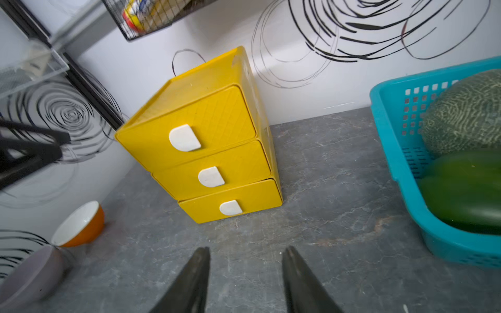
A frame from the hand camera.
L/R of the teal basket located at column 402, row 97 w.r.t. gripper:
right
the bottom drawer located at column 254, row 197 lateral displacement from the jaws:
1.4 cm to the right
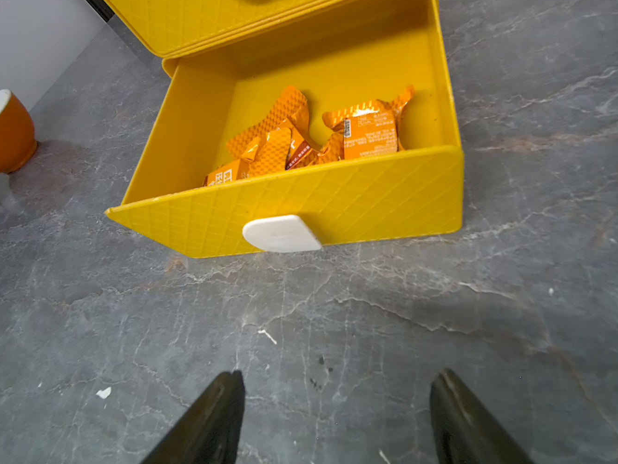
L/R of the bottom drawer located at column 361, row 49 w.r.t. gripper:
right
